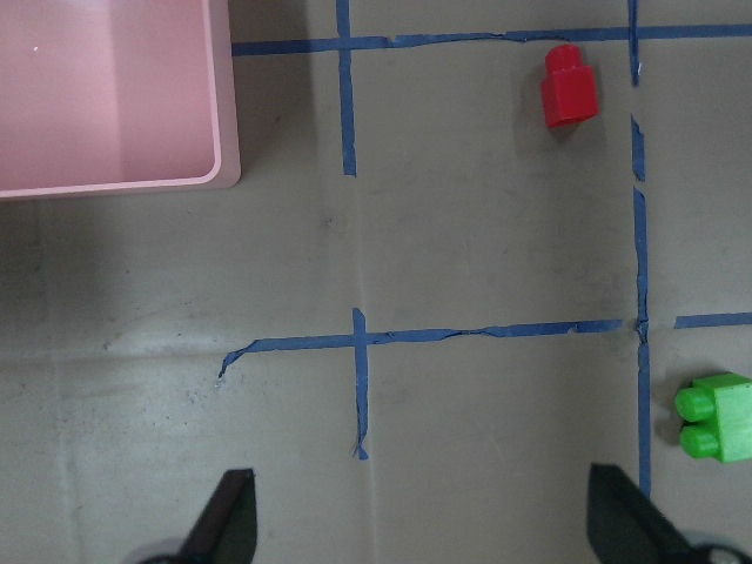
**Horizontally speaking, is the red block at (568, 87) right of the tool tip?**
yep

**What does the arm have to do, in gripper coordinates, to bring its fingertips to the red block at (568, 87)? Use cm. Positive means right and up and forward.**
13.1, 18.2, 27.0

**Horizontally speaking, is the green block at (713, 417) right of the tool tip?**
yep

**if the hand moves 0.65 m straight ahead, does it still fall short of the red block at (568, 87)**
nope

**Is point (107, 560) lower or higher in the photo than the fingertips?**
lower

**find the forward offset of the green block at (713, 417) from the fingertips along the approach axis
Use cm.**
27.0

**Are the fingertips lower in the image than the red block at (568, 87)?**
yep

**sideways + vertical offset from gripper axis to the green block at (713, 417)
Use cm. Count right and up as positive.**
25.7, -7.7

